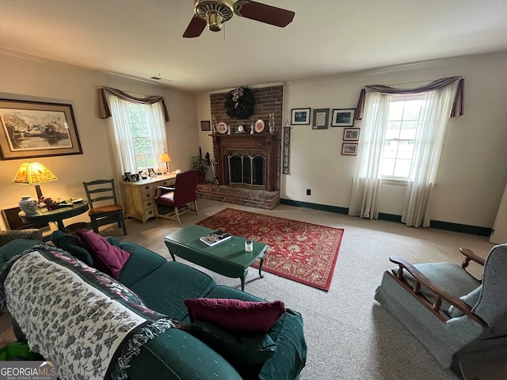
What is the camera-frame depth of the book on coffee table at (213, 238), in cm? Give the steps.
Edge pixels: (199, 239), (231, 236)
True size across the line of sight ~ 33.9 cm
Size in pixels = sqrt((231 - 199)**2 + (239 - 236)**2) = 32 px
Focal length ~ 200 px
Distance = focal length * true size / size in pixels = 200 * 33.9 / 32 = 211.9 cm
